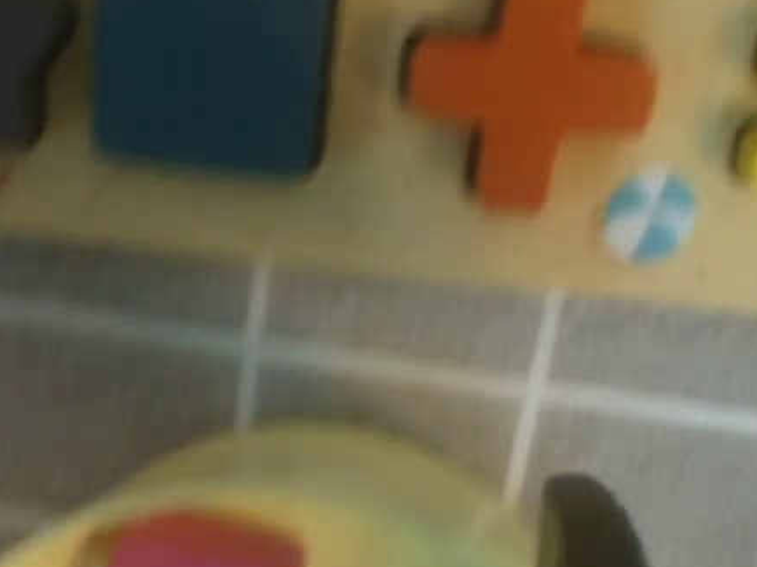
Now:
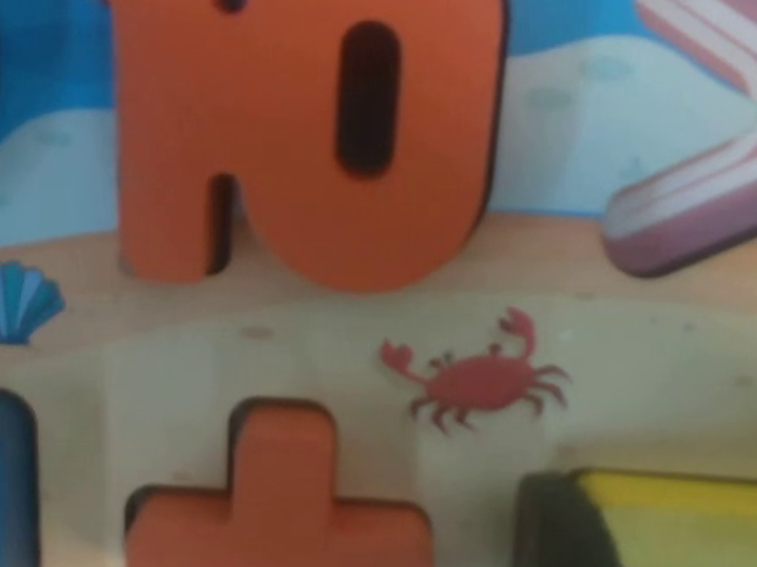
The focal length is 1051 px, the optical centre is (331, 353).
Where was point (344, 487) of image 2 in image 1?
[586, 20]
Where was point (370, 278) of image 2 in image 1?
out of view
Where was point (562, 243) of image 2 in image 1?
out of view
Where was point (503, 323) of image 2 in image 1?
out of view
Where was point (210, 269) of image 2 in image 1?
out of view
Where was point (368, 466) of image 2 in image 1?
[607, 5]
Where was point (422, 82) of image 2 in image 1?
out of view
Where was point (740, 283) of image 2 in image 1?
out of view
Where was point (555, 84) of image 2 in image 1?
out of view
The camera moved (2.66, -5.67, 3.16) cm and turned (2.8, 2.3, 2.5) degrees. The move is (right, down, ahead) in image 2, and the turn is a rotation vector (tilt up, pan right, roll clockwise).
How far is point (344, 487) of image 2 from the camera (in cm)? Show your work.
Match in image 1: (586, 20)
Lens distortion: small
With the camera's turn undone = (586, 20) rotated by (-2.8, -2.3, -2.5) degrees = (525, 69)
Disparity in y = 69 - 487 = -418 px
Pixels from centre = 69 - 353 = -284 px
Depth = (focal length * move down - pixels from centre * move ahead) / disparity = (1051 * (-5.67) - (-284) * 3.16) / (-418) = (-5959.17 - (-897.44)) / (-418) = -5061.73 / (-418) = 12.1 cm
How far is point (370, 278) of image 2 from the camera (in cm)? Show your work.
Match in image 1: out of view, so can't triangulate
Estimated depth: about 11.0 cm
